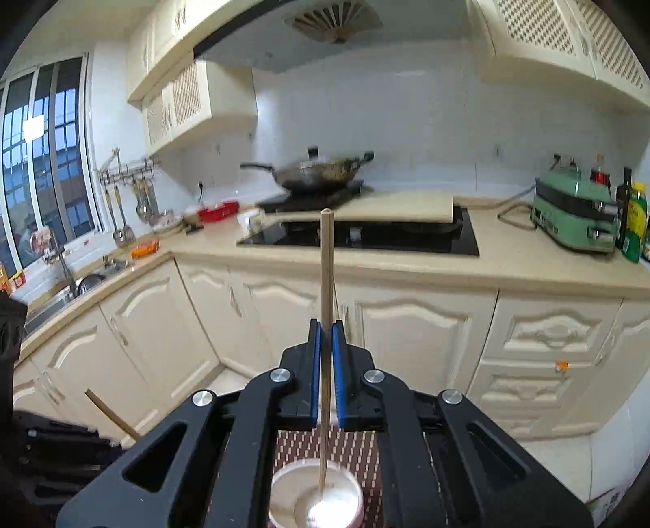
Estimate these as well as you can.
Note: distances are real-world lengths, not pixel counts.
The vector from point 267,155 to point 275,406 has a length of 1315 mm.
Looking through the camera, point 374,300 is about 587 mm away.
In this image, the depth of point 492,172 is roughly 756 mm.
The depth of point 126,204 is 1138 mm.
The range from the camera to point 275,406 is 67 mm.
